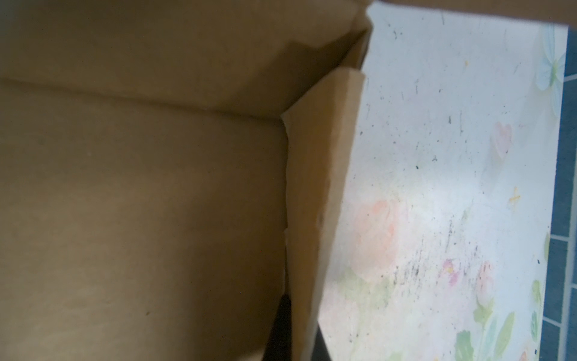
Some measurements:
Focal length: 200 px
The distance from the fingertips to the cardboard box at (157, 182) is 0.075 m.
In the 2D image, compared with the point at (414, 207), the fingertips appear lower.
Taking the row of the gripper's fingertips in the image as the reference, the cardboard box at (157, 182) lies above it.
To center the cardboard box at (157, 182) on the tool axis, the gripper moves 0.050 m left and 0.055 m up.
